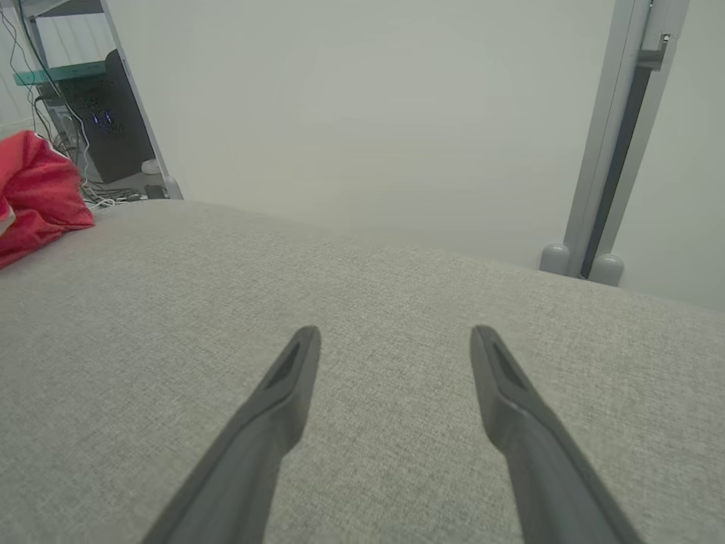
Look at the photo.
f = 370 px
<question>Can you tell how far the slim metal post at pixel (x=609, y=133) is from the camera in inches?</question>
<answer>17.9</answer>
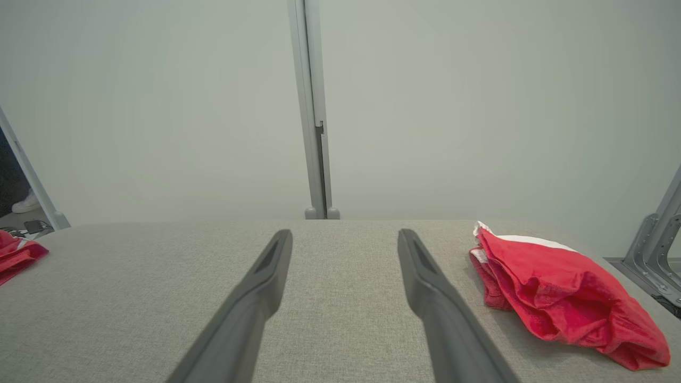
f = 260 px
<question>Can you tell how far the surface at (x=84, y=357) is from the camera in inches?</question>
<answer>9.9</answer>
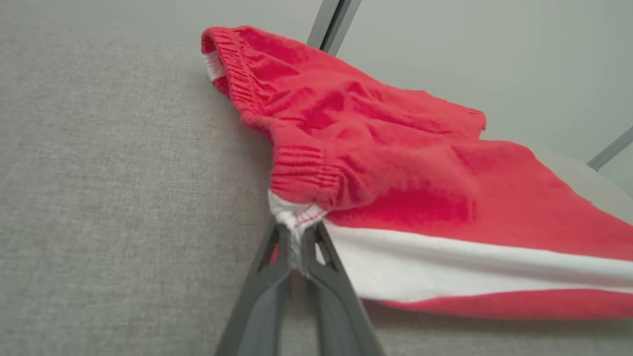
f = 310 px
<question>Can you tell how far the surface at (x=31, y=8) is from the camera in inches?</question>
<answer>8.8</answer>
